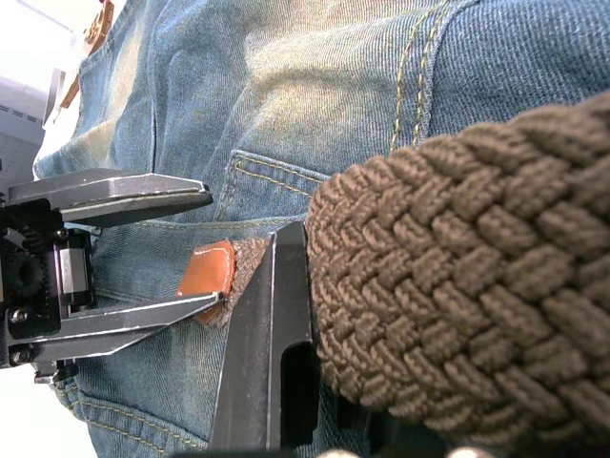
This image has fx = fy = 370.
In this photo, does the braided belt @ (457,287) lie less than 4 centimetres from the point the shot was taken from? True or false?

False.

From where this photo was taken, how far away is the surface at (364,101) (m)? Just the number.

0.114

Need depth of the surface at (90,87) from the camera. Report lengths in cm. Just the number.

44.1

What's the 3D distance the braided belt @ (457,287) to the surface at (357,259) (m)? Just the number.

0.016

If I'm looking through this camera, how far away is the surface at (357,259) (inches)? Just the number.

2.4

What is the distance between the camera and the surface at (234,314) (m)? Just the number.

0.072

